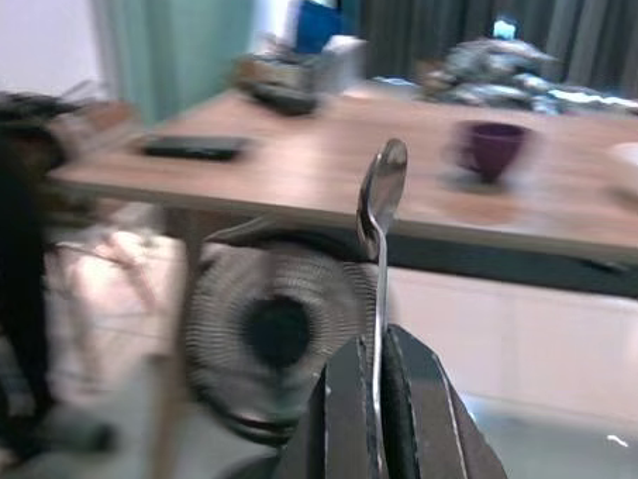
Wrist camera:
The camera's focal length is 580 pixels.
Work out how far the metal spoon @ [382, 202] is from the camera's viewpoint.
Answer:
14.8 centimetres
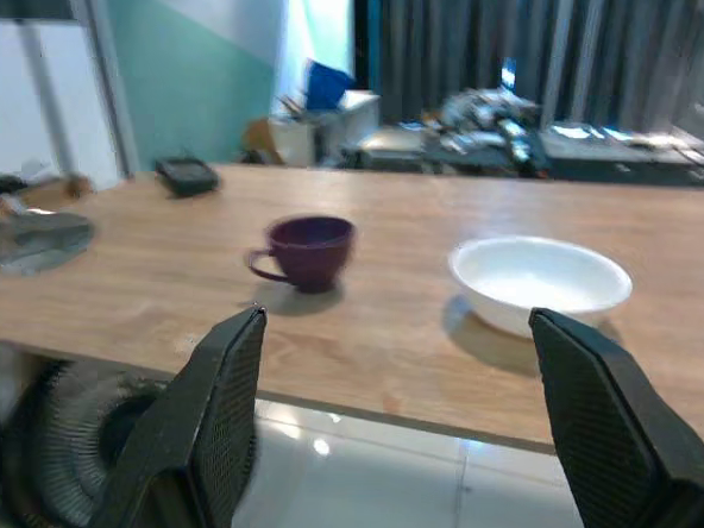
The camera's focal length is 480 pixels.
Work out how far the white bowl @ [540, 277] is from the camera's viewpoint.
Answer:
49.9 centimetres
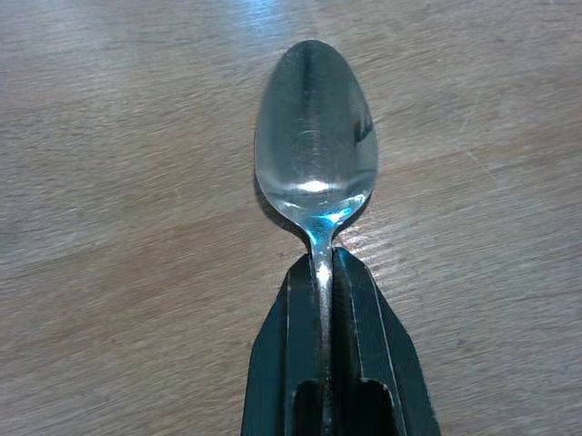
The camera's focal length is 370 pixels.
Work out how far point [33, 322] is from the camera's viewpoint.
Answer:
10.2 centimetres
